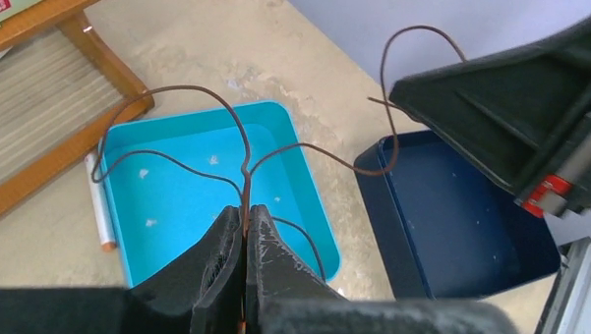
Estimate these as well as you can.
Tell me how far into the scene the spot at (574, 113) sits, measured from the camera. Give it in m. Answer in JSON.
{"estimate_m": 0.169}
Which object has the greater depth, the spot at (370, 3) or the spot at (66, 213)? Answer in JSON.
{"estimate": "spot at (370, 3)"}
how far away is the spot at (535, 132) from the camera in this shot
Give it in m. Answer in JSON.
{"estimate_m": 0.187}
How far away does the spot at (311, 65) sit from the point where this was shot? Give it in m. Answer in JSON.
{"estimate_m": 0.533}
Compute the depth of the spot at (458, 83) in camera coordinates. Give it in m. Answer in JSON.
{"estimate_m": 0.206}
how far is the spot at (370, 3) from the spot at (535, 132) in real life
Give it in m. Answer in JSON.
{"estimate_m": 0.388}
